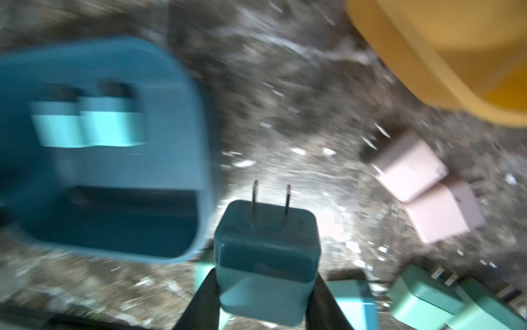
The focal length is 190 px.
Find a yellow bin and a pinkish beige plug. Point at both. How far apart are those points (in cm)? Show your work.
Yellow bin: at (453, 46), depth ~ 14.3 cm
Pinkish beige plug: at (409, 168), depth ~ 14.5 cm
Difference in the image plane ~ 9.4 cm
Depth difference = 14.5 - 14.3 = 0.2 cm
Total distance = sqrt(difference in the image plane**2 + depth difference**2) = sqrt(9.4**2 + 0.2**2) = 9.4 cm
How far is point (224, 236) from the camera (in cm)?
7.0
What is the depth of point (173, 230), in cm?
19.3
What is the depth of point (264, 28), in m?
0.164
